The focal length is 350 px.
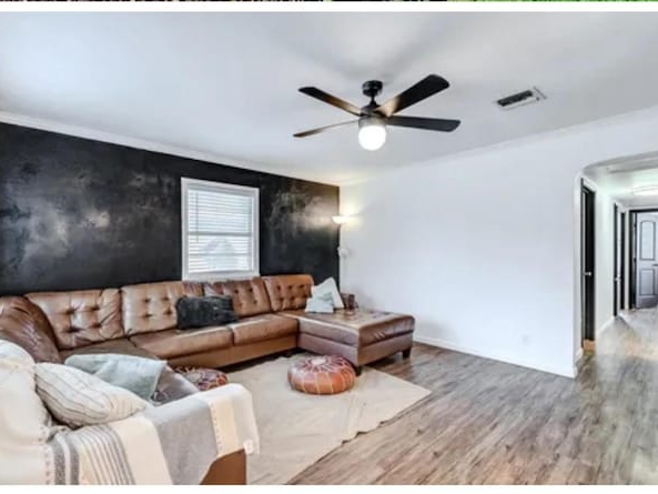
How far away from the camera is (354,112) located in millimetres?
2349

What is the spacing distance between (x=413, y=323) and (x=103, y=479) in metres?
3.40

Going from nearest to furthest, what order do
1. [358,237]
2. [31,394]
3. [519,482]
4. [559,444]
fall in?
[31,394], [519,482], [559,444], [358,237]

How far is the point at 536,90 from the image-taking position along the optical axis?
2.62 meters

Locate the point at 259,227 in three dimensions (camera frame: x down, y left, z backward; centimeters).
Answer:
(-28, 99, -500)

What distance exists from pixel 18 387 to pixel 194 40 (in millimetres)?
1839

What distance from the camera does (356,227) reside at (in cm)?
579

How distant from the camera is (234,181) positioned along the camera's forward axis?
472 cm

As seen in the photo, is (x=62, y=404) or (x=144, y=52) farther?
(x=144, y=52)

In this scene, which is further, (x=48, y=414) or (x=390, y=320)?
(x=390, y=320)

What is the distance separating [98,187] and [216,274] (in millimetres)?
1654

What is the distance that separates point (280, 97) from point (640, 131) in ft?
10.2

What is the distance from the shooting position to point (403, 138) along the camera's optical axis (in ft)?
12.4

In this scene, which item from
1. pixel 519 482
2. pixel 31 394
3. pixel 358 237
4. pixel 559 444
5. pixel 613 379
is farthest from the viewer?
pixel 358 237

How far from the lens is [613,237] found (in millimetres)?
6271

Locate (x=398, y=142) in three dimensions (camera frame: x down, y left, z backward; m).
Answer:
(-1.15, -0.77, -3.93)

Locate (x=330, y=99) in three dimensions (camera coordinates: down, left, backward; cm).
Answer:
(-92, -1, -220)

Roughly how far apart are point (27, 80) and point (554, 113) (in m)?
4.09

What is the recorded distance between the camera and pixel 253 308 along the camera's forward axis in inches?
172

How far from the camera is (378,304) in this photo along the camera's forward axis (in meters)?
5.41

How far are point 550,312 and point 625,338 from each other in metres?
2.47

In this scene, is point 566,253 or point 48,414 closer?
point 48,414

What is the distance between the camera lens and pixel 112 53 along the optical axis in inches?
82.2
